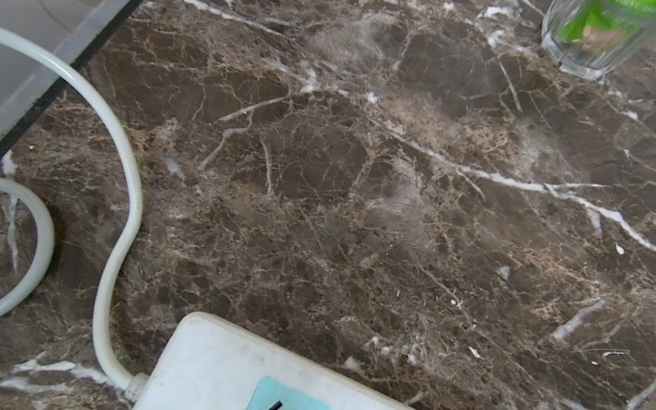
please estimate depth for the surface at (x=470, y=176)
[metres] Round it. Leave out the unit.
0.23
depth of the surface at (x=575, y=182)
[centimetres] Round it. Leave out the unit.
22
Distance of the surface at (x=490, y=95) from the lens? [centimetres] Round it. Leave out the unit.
25
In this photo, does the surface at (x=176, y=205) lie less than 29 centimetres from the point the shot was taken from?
yes
